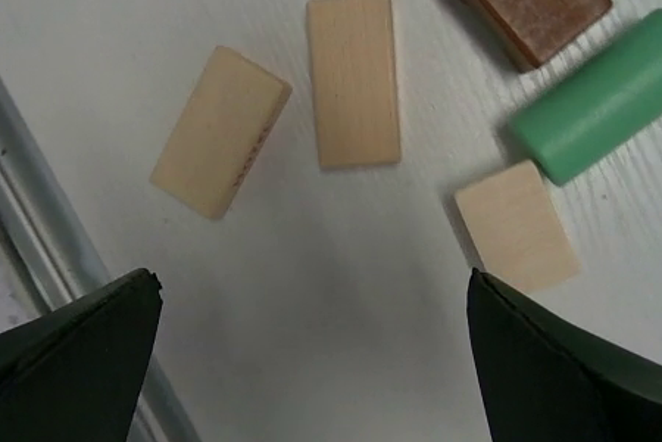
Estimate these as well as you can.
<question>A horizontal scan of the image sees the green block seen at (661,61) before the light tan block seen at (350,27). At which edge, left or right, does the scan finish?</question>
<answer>Left.</answer>
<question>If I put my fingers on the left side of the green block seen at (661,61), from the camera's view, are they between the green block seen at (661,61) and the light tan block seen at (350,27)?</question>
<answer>Yes.</answer>
